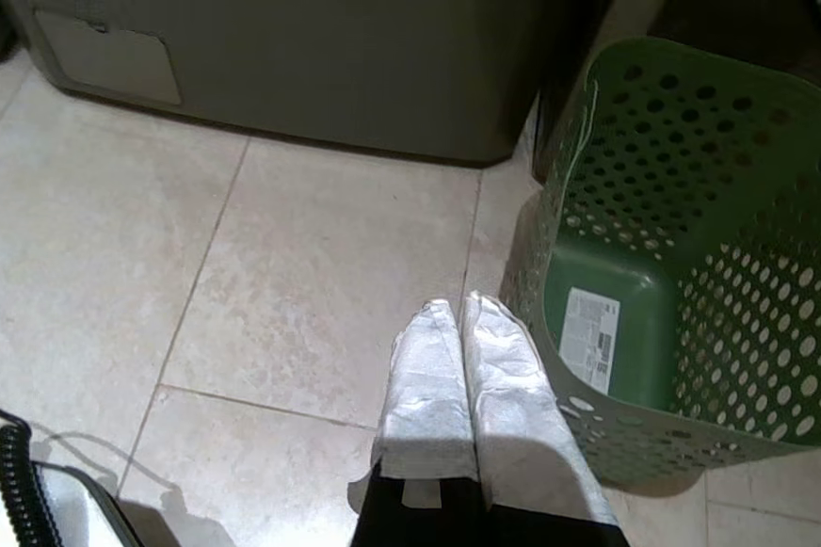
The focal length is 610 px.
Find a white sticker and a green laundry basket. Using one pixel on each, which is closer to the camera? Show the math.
White sticker: at (591, 312), depth ≈ 80.9 cm
Green laundry basket: at (713, 189), depth ≈ 70.7 cm
Compare the depths: 70.7 < 80.9
Closer: green laundry basket
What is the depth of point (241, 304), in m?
0.754
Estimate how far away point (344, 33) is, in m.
0.684
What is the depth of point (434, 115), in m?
0.787
